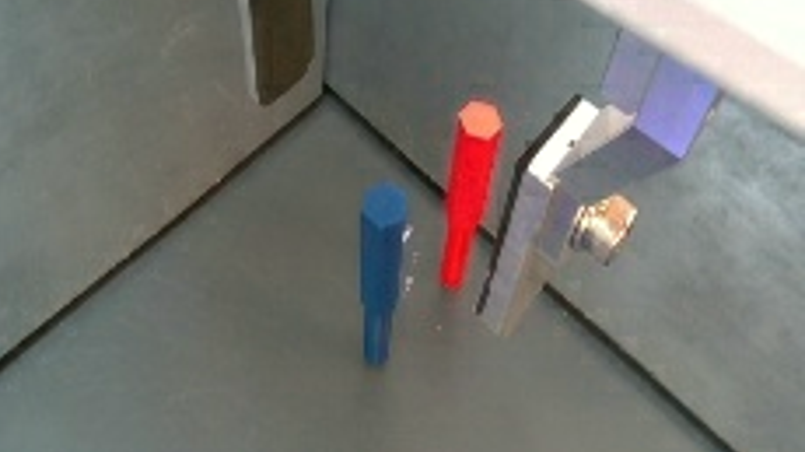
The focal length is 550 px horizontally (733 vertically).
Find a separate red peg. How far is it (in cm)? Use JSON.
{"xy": [470, 194], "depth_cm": 30.1}
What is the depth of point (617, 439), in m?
0.309
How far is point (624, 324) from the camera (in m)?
0.326
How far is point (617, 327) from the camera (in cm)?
32.7
